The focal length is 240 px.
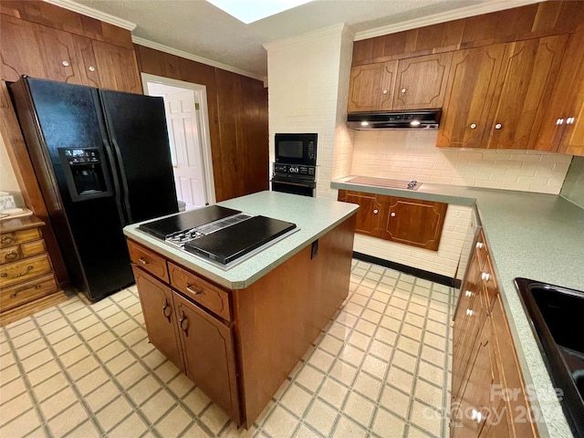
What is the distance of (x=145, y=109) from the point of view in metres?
2.12

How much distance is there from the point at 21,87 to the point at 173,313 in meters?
1.90

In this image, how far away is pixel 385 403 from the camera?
1.34 meters

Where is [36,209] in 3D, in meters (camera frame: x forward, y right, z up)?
(2.04, -2.18, 0.08)

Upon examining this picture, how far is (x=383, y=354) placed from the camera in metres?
1.66

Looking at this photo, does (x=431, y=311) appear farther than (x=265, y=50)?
No

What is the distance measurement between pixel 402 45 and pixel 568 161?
1.83m

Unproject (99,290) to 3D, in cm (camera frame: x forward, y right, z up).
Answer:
(211, -171, -63)

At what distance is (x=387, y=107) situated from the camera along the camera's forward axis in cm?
253

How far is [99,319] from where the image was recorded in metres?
1.92

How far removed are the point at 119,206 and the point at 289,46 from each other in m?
2.48

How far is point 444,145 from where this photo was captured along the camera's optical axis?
7.73ft

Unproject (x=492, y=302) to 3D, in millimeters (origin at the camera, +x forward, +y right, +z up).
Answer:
(927, 779, -325)

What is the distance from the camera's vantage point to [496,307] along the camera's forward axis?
0.85m

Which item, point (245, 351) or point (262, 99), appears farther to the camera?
point (262, 99)

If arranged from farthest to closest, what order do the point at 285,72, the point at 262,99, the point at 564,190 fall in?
1. the point at 262,99
2. the point at 285,72
3. the point at 564,190

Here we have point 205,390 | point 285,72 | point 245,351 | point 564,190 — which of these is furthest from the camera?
point 285,72

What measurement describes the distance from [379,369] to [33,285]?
2793mm

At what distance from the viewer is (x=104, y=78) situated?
2.22 m

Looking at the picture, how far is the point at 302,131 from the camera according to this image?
9.54 ft

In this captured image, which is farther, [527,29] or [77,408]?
[527,29]

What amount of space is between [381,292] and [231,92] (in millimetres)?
3650

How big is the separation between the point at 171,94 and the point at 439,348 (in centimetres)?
473
